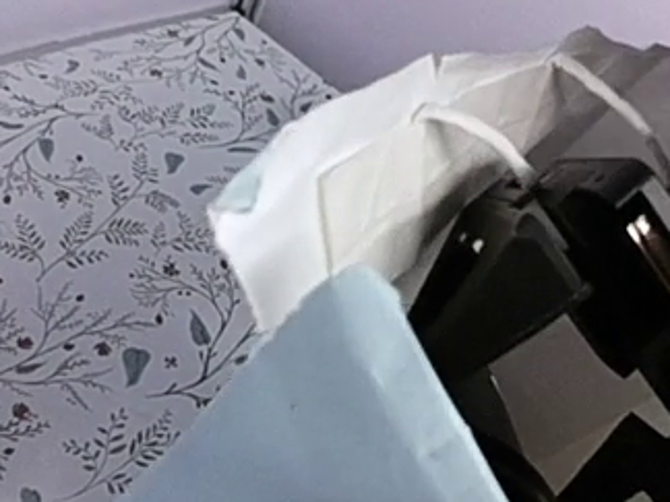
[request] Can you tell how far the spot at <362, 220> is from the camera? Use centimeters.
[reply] I'd estimate 17.2 centimeters.
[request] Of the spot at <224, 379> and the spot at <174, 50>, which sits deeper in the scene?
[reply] The spot at <174, 50> is farther.
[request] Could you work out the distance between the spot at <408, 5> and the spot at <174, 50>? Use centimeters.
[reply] 27.9 centimeters or so.
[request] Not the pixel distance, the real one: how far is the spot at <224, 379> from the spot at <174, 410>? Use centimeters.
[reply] Around 4.8 centimeters.
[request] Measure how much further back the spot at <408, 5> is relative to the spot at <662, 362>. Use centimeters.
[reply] The spot at <408, 5> sits 65.0 centimeters further back.
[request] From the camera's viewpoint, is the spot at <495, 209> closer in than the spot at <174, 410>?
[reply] Yep.
